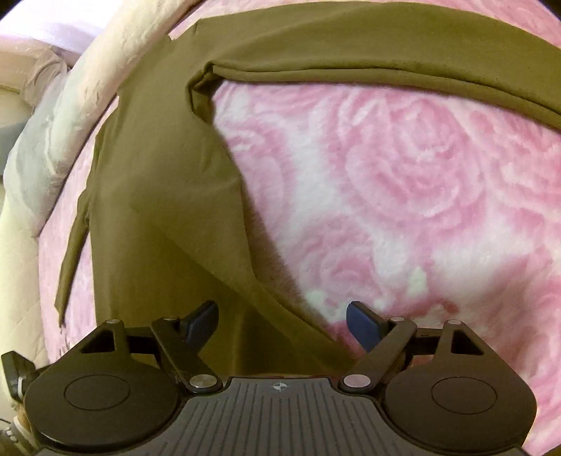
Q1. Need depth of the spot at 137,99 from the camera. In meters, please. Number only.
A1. 0.365

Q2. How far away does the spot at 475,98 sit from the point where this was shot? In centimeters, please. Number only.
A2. 11.4

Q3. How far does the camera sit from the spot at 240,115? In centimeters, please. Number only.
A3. 21.6

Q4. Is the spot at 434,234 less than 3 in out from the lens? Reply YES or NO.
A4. NO

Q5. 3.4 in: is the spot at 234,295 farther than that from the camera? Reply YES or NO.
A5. YES

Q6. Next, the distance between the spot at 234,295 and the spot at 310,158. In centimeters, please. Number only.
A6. 10.6

